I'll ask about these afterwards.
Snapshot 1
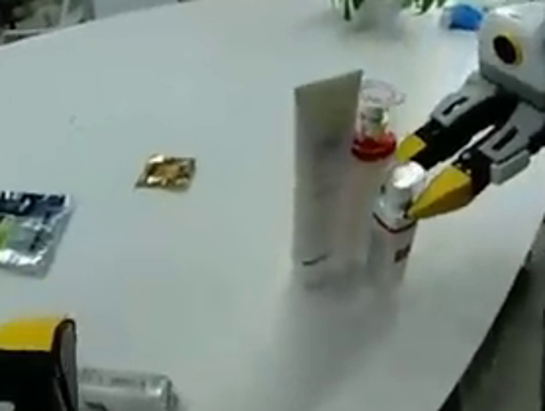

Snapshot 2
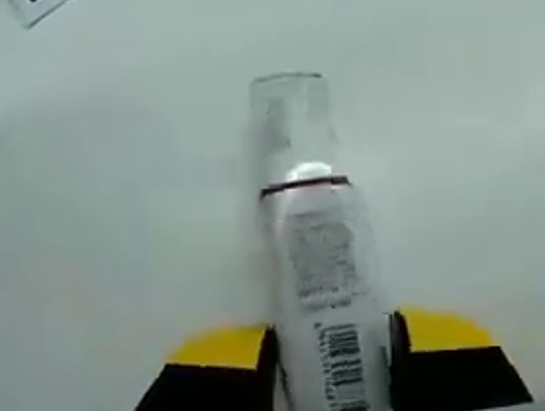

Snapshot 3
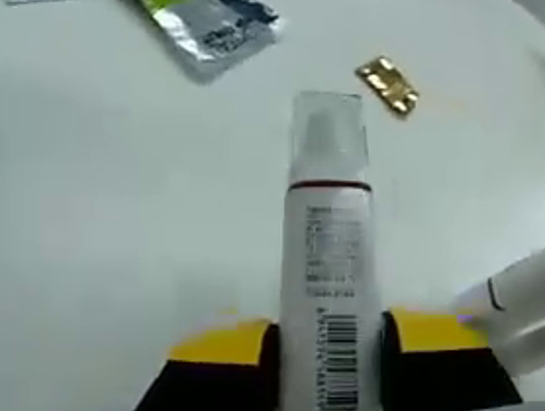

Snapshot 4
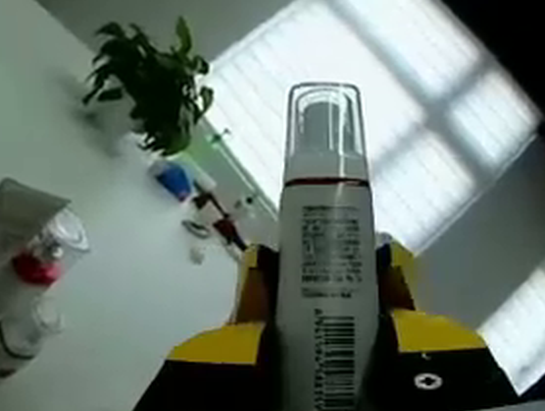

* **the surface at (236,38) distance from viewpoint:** 2.573 m
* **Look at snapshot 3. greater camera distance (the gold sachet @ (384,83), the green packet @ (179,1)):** the gold sachet
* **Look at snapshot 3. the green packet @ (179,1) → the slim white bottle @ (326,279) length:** 0.258 m
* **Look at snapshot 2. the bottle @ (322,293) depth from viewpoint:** 0.104 m
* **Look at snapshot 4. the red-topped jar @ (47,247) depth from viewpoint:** 0.251 m
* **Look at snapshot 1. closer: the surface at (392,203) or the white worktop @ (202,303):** the surface at (392,203)
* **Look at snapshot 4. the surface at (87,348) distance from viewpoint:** 0.436 m
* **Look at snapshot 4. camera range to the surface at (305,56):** 2.580 m
